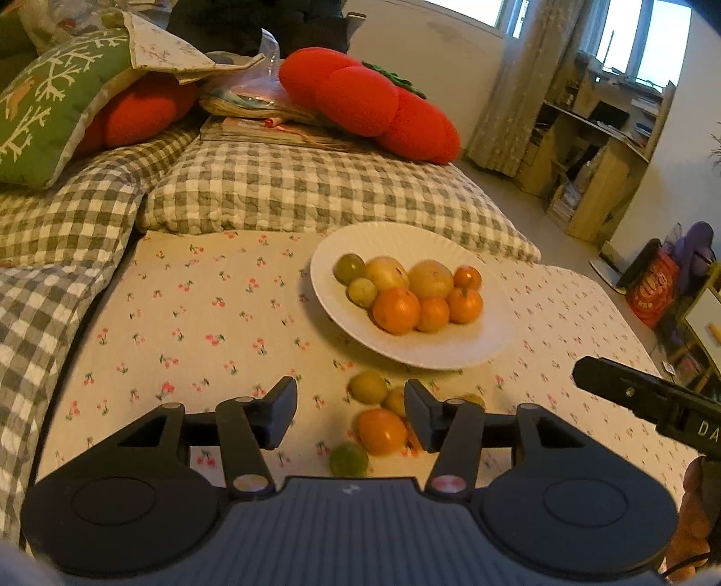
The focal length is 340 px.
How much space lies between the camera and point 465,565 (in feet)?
0.13

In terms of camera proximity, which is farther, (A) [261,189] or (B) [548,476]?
(A) [261,189]

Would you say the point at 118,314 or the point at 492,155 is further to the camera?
the point at 492,155

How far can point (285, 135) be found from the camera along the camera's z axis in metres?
0.49

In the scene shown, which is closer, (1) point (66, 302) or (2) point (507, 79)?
(1) point (66, 302)

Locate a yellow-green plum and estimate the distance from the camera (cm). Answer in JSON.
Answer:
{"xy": [368, 386], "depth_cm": 25.6}

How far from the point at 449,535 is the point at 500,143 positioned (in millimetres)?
2469

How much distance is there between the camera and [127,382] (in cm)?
22.5

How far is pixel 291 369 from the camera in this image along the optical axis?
0.27 meters

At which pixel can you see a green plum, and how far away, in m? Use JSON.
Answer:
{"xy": [348, 460], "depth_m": 0.208}

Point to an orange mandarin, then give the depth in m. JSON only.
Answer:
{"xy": [381, 431], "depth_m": 0.224}

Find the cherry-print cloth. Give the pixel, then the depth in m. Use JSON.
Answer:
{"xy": [189, 325], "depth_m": 0.282}

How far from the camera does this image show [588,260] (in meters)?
1.50

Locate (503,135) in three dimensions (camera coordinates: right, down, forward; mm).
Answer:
(1054, -1193, 1914)

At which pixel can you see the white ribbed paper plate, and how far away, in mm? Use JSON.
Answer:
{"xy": [486, 343], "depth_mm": 291}

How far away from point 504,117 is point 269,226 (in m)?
2.18

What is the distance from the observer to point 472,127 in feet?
6.91

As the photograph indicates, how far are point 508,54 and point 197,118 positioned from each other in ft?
7.40

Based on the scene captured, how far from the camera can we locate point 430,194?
0.45 metres

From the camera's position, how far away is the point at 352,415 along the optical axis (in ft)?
0.84

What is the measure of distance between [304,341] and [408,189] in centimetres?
27.4

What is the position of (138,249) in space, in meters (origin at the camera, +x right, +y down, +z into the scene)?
(-0.247, -0.069, 0.332)
